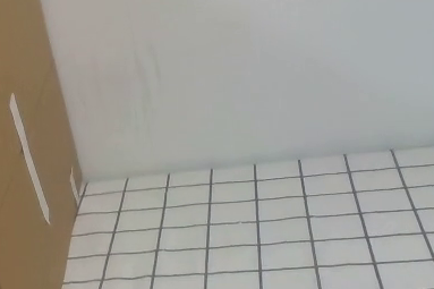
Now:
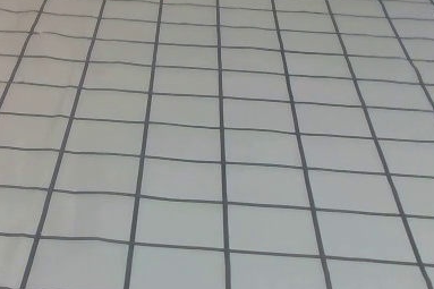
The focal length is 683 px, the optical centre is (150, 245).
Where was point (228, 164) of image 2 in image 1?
out of view
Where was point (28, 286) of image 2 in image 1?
out of view
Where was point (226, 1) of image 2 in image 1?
[319, 233]
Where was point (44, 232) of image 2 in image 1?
out of view
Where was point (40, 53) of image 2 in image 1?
out of view
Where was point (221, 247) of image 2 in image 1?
out of view
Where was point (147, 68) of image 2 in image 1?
out of view
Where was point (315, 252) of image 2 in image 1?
out of view
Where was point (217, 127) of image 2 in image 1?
out of view
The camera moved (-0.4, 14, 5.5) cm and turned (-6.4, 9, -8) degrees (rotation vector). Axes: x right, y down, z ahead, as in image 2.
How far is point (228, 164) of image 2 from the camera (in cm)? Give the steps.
In image 1: out of view, so can't triangulate
Estimated depth: about 39.7 cm
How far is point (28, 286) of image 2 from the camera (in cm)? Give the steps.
In image 1: out of view, so can't triangulate
Estimated depth: about 31.6 cm
